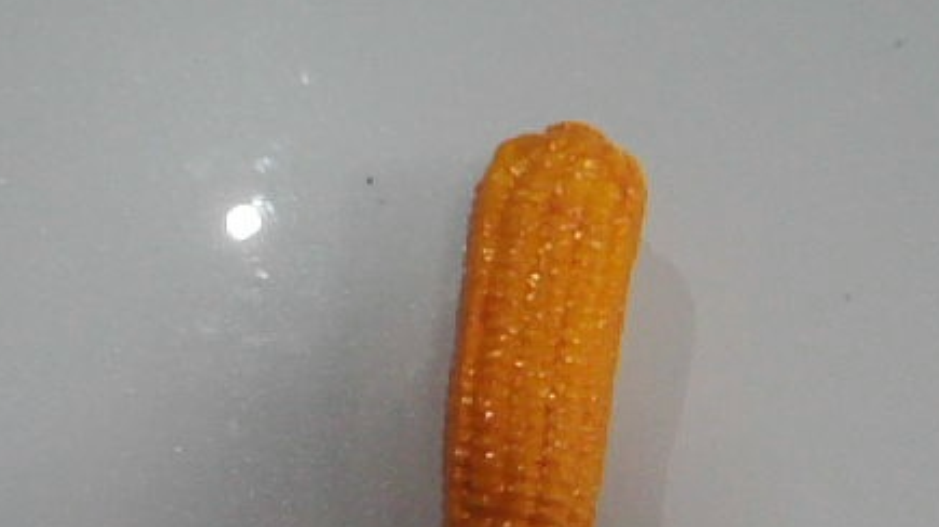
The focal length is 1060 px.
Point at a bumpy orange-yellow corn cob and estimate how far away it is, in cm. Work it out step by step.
Location: (560, 197)
Edge pixels: (453, 372), (612, 398)
Size in pixels = √((612 − 453)² + (398 − 372)²) = 161 px
Physical size ≈ 4.0 cm
Depth = focal length × physical size ÷ size in pixels = 1060 × 4.0 ÷ 161 = 26.3 cm
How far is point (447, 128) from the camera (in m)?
0.336
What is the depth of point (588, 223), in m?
0.271
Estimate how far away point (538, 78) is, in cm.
33.7
